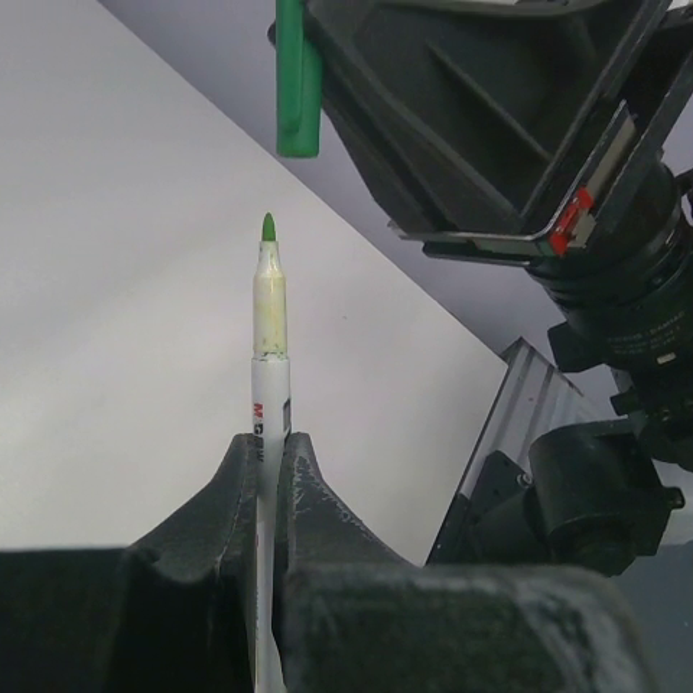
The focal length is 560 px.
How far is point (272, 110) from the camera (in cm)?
67.0
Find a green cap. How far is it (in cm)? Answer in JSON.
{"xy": [296, 57], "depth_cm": 13.2}
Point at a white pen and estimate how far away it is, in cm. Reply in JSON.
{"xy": [272, 361], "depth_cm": 13.7}
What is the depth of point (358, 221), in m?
0.681
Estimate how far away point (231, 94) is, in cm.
68.4
